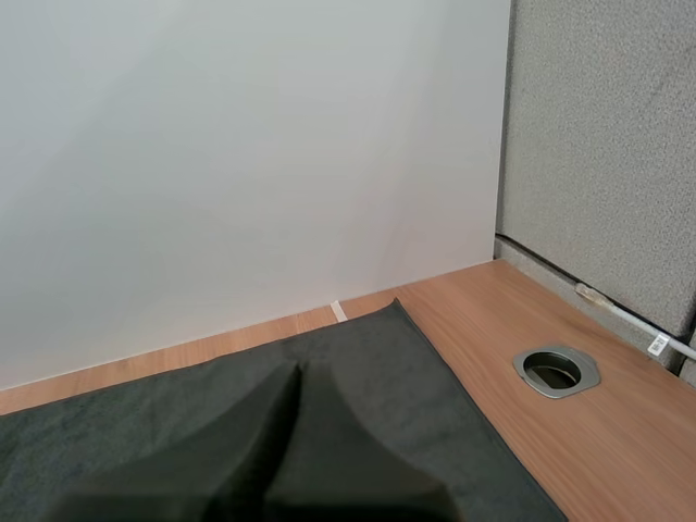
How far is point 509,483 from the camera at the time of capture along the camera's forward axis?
335 mm

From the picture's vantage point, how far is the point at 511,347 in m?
0.473

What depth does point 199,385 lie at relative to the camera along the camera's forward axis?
0.463 m

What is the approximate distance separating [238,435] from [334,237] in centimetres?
47.1

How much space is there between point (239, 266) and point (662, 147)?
1.490 feet

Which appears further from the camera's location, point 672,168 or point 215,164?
point 215,164

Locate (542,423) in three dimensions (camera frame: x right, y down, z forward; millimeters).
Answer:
(173, 145, 381)

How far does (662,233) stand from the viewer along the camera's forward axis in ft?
1.314

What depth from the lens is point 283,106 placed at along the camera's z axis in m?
0.447

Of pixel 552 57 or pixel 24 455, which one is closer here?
pixel 24 455

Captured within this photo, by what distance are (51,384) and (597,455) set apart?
1.886 feet

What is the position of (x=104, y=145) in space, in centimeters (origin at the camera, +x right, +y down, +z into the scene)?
(-24.2, -11.7, 40.9)

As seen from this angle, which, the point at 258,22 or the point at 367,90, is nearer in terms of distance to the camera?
the point at 258,22

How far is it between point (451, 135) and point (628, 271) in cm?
25.4

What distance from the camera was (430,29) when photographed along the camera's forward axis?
0.463m

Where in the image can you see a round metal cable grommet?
[555,372]

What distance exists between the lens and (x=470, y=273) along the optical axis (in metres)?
0.617

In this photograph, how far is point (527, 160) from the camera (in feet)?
1.773
